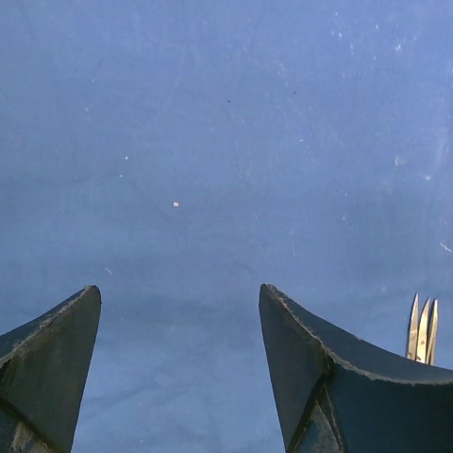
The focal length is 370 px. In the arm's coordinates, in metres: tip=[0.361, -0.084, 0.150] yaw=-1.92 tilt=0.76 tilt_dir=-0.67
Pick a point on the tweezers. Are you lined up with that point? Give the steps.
Tweezers: pixel (422, 330)
Going straight down, the gripper lands at: (137, 242)
Gap right in the image: about 0.286 m
Gap up in the image: about -0.104 m
Image right, in the arm's axes = (cos(yaw), sin(yaw)) = (cos(-1.92), sin(-1.92)) = (-0.342, -0.940)
Image up, in the arm's axes = (-sin(yaw), cos(yaw)) = (0.940, -0.342)
Move = gap right * image right + gap up * image up = 0.286 * (-0.342, -0.940) + (-0.104) * (0.940, -0.342) = (-0.196, -0.233) m
Target = tip + move = (0.361, -0.084) + (-0.196, -0.233) = (0.165, -0.317) m
Distance to move = sqrt((-0.196)^2 + (-0.233)^2) = 0.304 m
Lined up (within 0.02 m)? 0.304 >= 0.02, so no
